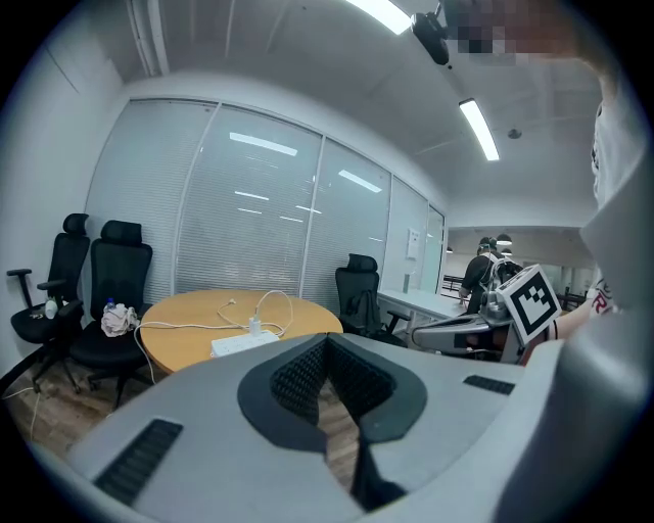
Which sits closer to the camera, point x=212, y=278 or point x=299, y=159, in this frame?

point x=212, y=278

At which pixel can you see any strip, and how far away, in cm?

x=242, y=340, 44 centimeters

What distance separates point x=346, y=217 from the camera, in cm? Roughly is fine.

158

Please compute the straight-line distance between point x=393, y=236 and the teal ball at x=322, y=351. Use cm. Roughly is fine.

Not in view.

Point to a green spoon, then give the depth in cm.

Not in the image.

